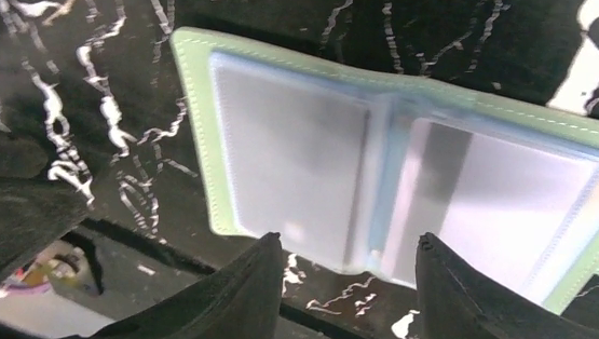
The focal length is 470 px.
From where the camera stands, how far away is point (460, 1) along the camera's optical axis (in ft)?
0.397

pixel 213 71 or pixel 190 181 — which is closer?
pixel 213 71

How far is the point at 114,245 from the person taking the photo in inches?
12.46

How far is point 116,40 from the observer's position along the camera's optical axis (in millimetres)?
184

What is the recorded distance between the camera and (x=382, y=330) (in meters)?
0.249

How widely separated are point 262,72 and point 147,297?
0.249m

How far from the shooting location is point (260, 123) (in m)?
0.171

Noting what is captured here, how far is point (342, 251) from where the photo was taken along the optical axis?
0.198 metres

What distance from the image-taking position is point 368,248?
19.1 cm

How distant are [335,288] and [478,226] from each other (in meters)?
0.101

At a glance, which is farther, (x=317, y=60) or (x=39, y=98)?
(x=39, y=98)

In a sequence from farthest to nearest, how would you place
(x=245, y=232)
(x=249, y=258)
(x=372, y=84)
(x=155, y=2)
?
(x=245, y=232), (x=155, y=2), (x=372, y=84), (x=249, y=258)

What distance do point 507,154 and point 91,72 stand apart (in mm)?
166

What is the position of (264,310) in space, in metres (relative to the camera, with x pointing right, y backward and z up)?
(-0.008, -0.117, -0.035)

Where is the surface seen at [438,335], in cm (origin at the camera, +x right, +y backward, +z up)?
(3.2, -10.3, -3.8)

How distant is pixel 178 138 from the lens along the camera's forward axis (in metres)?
0.209

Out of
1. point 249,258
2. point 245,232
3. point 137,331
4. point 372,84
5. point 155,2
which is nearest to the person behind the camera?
point 137,331

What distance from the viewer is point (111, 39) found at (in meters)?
0.185

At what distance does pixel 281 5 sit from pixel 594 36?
88mm

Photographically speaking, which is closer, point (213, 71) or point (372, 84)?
point (372, 84)

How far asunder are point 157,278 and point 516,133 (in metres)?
0.262

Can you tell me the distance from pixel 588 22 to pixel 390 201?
8.6 cm

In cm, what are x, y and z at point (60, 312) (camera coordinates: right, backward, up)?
(-21.5, -44.7, -13.0)
